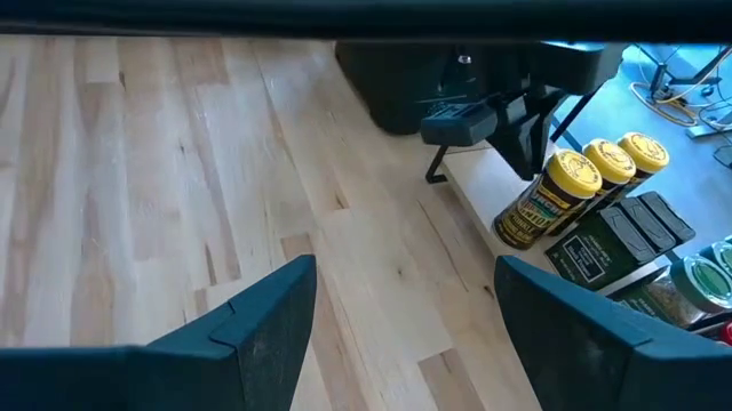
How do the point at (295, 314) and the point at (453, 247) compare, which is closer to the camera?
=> Of the point at (453, 247) and the point at (295, 314), the one nearer the lens is the point at (295, 314).
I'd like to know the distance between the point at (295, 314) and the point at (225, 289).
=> The actual distance between the point at (295, 314) and the point at (225, 289) is close to 283 mm.
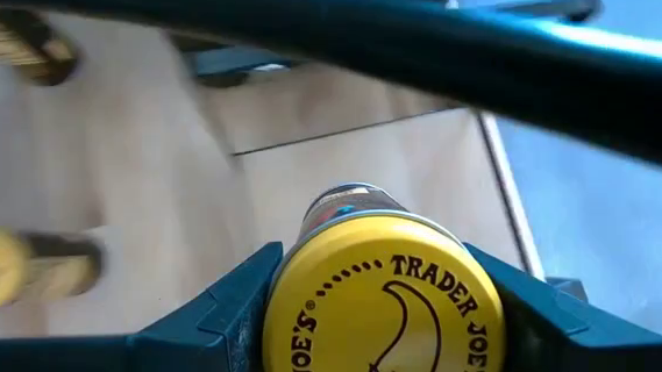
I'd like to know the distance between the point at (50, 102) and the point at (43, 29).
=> The actual distance between the point at (50, 102) and the point at (43, 29) is close to 72 mm.
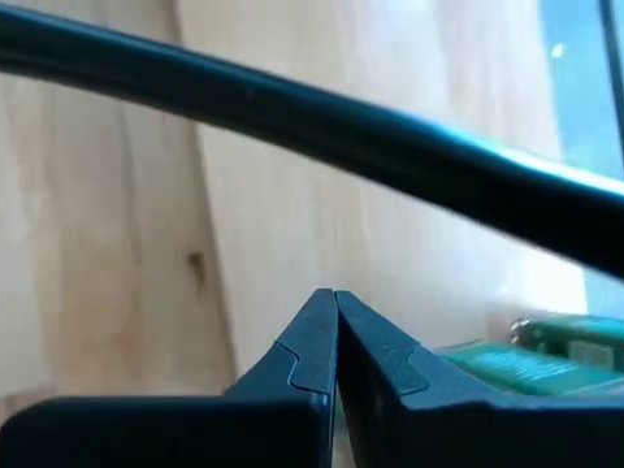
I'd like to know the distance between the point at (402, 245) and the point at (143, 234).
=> The actual distance between the point at (402, 245) and the point at (143, 234) is close to 120 mm.
